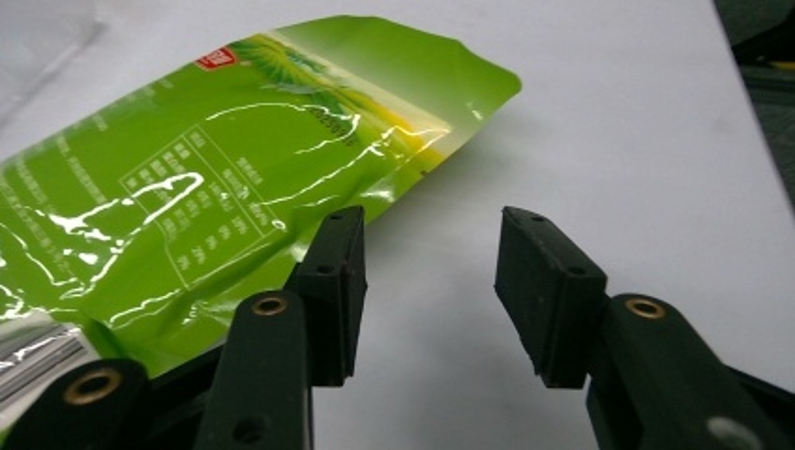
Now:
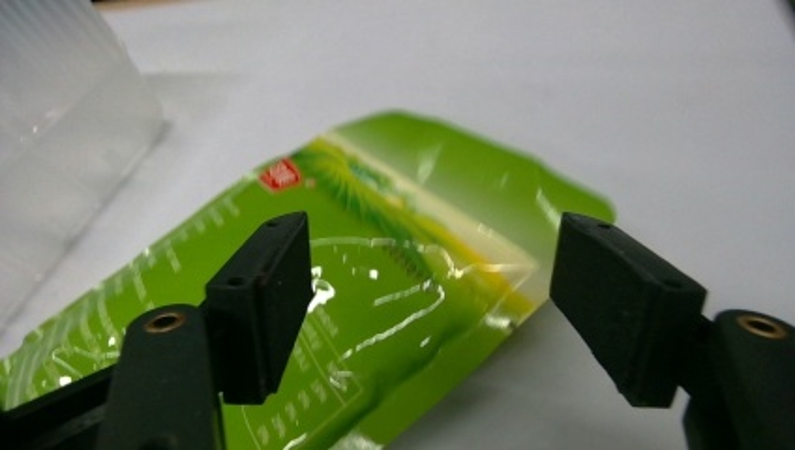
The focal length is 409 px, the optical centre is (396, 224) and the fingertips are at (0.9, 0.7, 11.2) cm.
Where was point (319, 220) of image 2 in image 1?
[251, 89]
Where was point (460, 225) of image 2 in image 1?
[386, 99]
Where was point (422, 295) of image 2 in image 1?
[342, 149]
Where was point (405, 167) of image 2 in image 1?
[341, 55]
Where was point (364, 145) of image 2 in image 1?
[304, 41]
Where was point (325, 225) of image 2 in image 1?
[256, 93]
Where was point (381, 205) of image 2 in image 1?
[313, 82]
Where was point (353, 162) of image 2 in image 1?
[291, 52]
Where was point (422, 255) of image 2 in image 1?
[347, 119]
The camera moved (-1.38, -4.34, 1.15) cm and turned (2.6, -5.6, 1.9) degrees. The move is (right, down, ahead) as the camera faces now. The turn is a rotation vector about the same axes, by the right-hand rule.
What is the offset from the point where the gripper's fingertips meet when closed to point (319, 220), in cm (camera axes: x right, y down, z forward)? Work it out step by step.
Match in image 1: (251, 89)
Lens distortion: small
With the camera's turn undone = (251, 89) rotated by (-2.6, 5.6, -1.9) degrees = (292, 117)
Disparity in y = 117 − 220 = -103 px
Pixels from centre = 117 − 224 = -107 px
Depth = (focal length × move down − pixels from centre × move ahead) ÷ disparity = (409 × (-4.34) − (-107) × 1.15) ÷ (-103) = (-1775.06 − (-123.05)) ÷ (-103) = -1652.01 ÷ (-103) = 16.0 cm
Right of the camera = (x − centre x) × depth ÷ focal length = (319 − 396) × 16.0 ÷ 409 = -3.0 cm
Down from the camera = (y − centre y) × depth ÷ focal length = (220 − 224) × 16.0 ÷ 409 = -0.2 cm
From the fingertips = (right, down, depth) − fingertips = (-3.0, -0.2, 16.0) − (0.9, 0.7, 11.2) = (-3.9, -0.9, 4.8) cm
Would the fingertips close on that exact spot? no
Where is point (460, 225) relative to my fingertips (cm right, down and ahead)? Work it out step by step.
Match in image 1: (386, 99)
Lens distortion: small
With the camera's turn undone = (386, 99) rotated by (-2.6, 5.6, -1.9) degrees = (422, 119)
Disparity in y = 119 − 225 = -106 px
Pixels from centre = 119 − 224 = -105 px
Depth = (focal length × move down − pixels from centre × move ahead) ÷ disparity = (409 × (-4.34) − (-105) × 1.15) ÷ (-106) = (-1775.06 − (-120.75)) ÷ (-106) = -1654.31 ÷ (-106) = 15.6 cm
Right of the camera = (x − centre x) × depth ÷ focal length = (460 − 396) × 15.6 ÷ 409 = 2.4 cm
Down from the camera = (y − centre y) × depth ÷ focal length = (225 − 224) × 15.6 ÷ 409 = 0.0 cm
From the fingertips = (right, down, depth) − fingertips = (2.4, 0.0, 15.6) − (0.9, 0.7, 11.2) = (1.5, -0.7, 4.4) cm
Would the fingertips close on that exact spot? no
